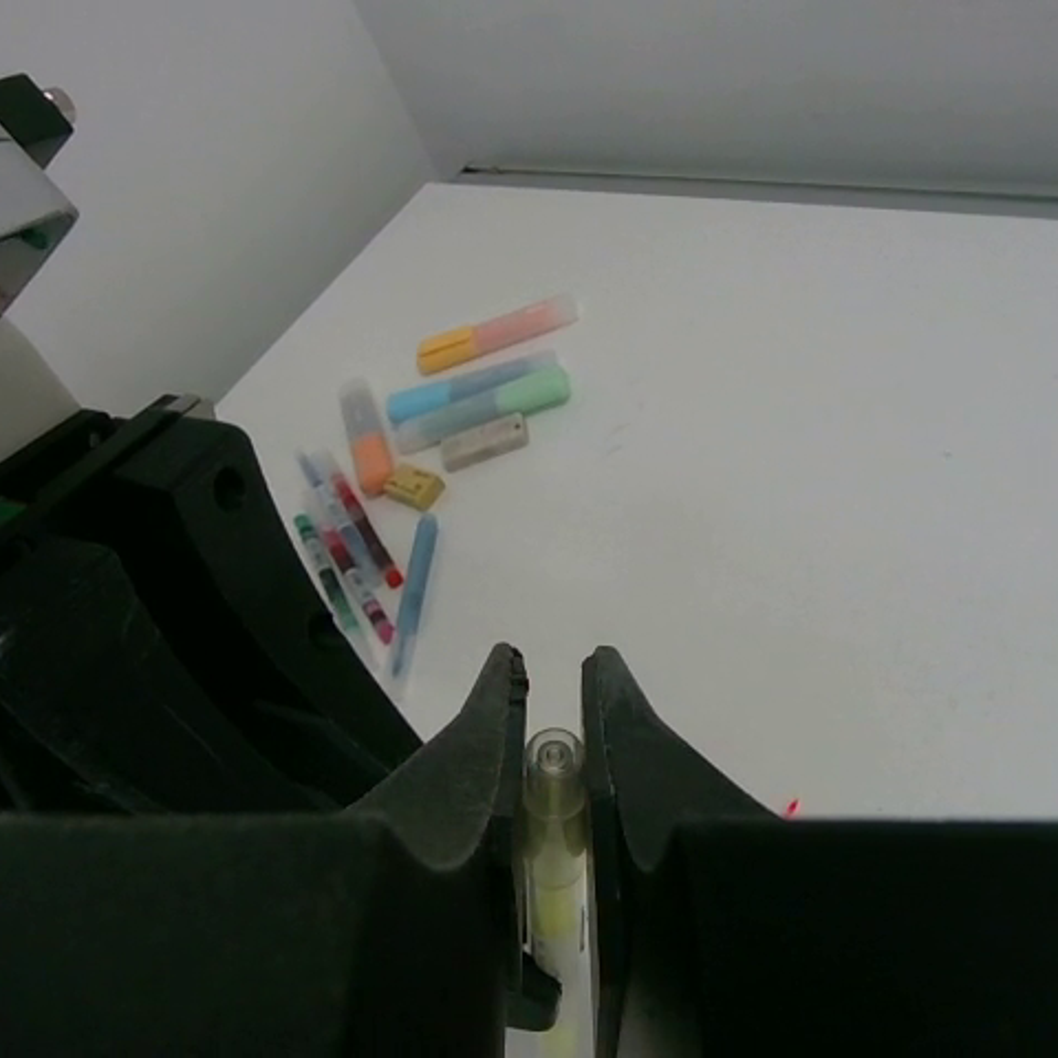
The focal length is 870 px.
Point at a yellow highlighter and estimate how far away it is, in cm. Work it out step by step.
Pixel: (457, 347)
Edges: (418, 359), (577, 306)
Apparent size = √((577 - 418)² + (359 - 306)²) = 168 px
Real size ≈ 11.6 cm
Depth = focal length · real size / apparent size = 870 · 11.6 / 168 = 60.1 cm
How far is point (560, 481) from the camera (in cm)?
50.2
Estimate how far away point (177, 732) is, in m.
0.129
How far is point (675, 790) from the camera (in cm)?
8.6
